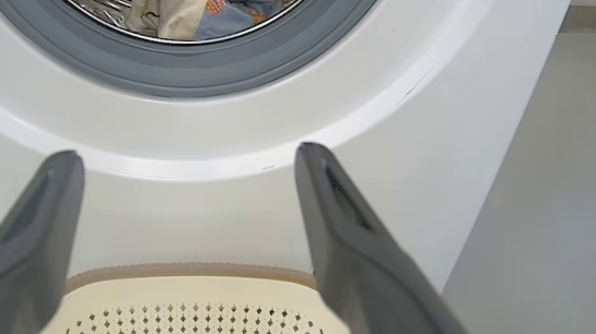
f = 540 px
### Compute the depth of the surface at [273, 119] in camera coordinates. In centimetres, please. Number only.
44.0

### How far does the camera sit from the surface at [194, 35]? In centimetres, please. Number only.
47.7

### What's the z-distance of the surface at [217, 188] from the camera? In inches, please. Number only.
17.9

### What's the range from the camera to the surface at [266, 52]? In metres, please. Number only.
0.399

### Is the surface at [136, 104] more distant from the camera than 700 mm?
no

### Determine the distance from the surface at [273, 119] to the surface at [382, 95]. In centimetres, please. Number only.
8.7

